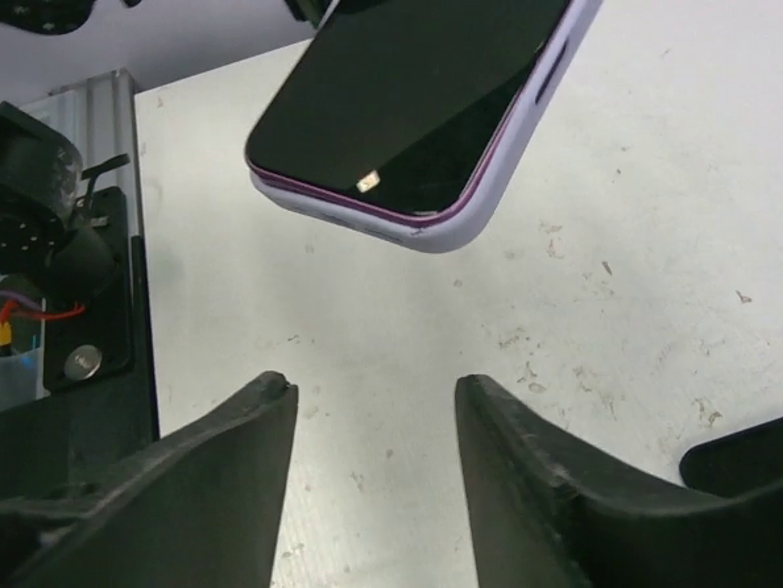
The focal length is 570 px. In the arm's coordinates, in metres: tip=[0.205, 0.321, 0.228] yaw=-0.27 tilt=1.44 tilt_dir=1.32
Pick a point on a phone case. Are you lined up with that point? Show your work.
Phone case: pixel (433, 234)
Going straight down, the gripper lands at: (435, 548)
Error right in the picture ≈ 0.019 m
Error up in the picture ≈ 0.021 m
Picture right, in the arm's axes = (cos(yaw), sin(yaw)) = (cos(-0.27), sin(-0.27)) = (0.964, -0.267)
Picture up, in the arm's axes = (-sin(yaw), cos(yaw)) = (0.267, 0.964)
Move = error right × picture right + error up × picture up = 0.019 × (0.964, -0.267) + 0.021 × (0.267, 0.964) = (0.024, 0.015) m
New position = tip + move = (0.205, 0.321) + (0.024, 0.015) = (0.229, 0.336) m
Length of the move = √(0.024² + 0.015²) = 0.028 m
Lined up (within 0.02 m)? 0.028 ≥ 0.02, so no
